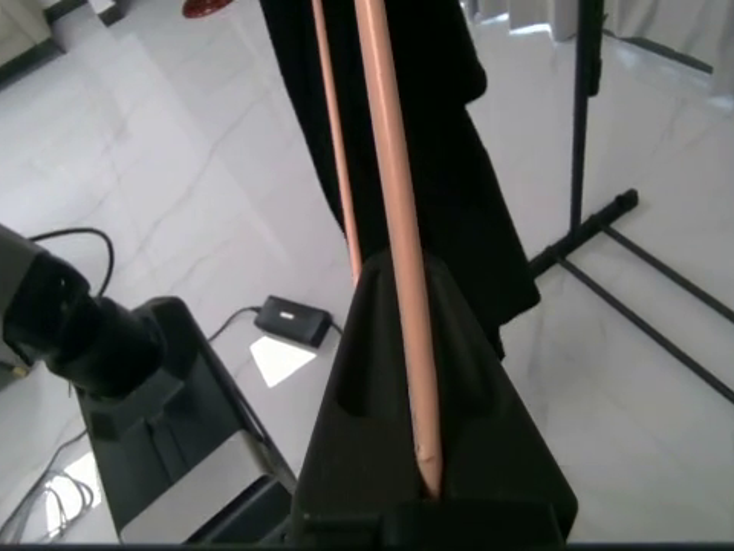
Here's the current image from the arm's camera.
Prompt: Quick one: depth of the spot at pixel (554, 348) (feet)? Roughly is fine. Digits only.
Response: 4

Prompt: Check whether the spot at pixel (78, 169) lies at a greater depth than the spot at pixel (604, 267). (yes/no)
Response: yes

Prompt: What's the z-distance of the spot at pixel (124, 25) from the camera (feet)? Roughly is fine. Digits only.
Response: 10

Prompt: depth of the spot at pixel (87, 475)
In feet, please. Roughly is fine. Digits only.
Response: 4

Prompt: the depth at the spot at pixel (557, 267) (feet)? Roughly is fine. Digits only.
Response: 4

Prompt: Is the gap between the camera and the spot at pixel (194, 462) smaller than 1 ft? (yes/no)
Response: no

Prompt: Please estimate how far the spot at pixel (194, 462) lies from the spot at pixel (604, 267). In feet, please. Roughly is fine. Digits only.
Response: 4

